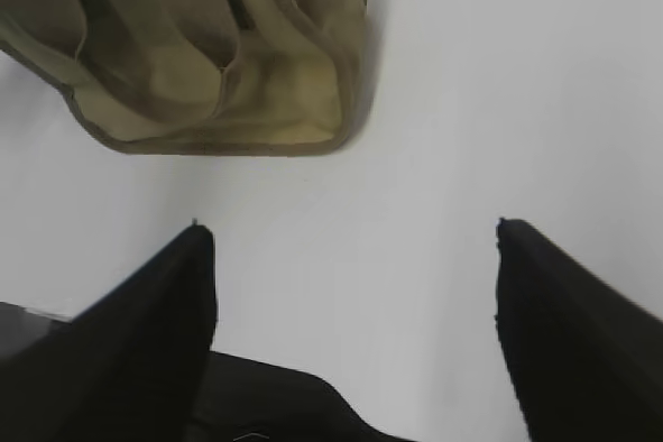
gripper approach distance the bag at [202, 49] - 25.8 centimetres
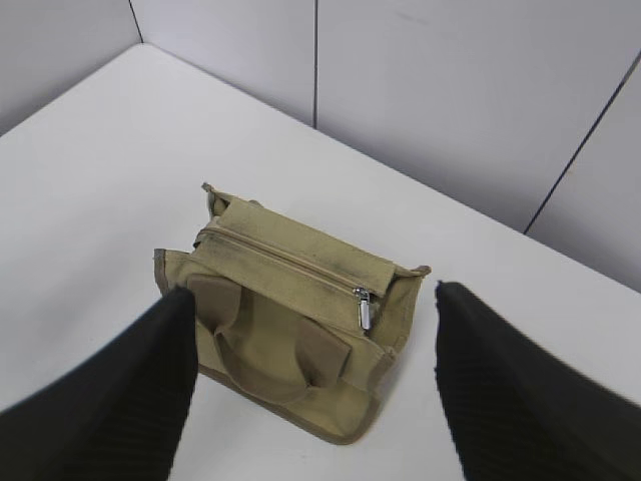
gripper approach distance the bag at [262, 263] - 30.0 centimetres
